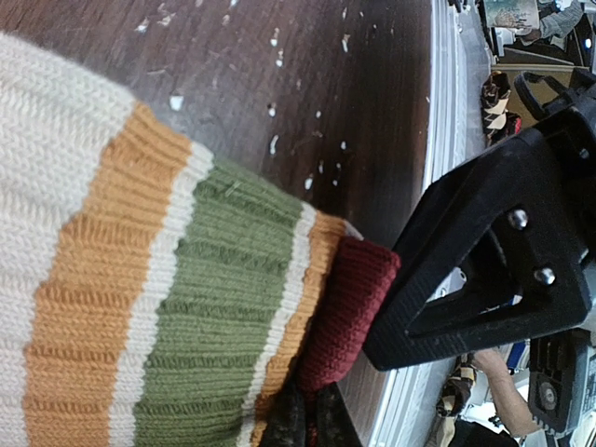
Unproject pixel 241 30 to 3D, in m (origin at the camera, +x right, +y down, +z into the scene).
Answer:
(-0.016, -0.050, 0.066)

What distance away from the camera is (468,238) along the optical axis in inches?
3.45

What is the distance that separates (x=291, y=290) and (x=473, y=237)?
0.188 ft

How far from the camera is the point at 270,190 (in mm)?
73

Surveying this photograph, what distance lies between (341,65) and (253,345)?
96 millimetres

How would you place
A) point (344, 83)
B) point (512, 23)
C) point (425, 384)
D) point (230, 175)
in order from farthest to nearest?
point (512, 23), point (425, 384), point (344, 83), point (230, 175)

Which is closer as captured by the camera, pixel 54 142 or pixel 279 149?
pixel 54 142

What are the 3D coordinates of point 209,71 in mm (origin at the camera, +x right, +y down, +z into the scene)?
(-21, -36, 61)

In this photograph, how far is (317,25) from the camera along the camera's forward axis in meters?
0.089

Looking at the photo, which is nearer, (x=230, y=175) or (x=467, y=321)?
(x=230, y=175)

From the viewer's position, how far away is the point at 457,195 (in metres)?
0.092

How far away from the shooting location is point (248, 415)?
72 millimetres

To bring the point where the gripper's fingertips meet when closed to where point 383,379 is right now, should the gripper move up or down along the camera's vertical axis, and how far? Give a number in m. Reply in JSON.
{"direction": "down", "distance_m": 0.040}

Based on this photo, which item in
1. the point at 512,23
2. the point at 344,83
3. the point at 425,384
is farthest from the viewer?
the point at 512,23

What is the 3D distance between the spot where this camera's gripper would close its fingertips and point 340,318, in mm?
30

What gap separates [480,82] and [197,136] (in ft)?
1.788

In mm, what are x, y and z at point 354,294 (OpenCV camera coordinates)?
(14, 18, 88)

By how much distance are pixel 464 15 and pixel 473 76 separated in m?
0.092

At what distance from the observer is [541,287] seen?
0.085 m

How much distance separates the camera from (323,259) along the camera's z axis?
9.0 cm

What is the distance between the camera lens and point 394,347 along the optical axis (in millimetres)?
95

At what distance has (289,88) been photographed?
8.3cm

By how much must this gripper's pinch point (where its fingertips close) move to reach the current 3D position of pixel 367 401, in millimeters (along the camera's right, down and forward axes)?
(35, 46, 70)

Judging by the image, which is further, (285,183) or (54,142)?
(285,183)

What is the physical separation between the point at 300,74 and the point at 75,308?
83 millimetres

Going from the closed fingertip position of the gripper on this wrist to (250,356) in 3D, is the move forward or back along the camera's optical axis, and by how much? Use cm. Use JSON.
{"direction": "back", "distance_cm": 2.2}
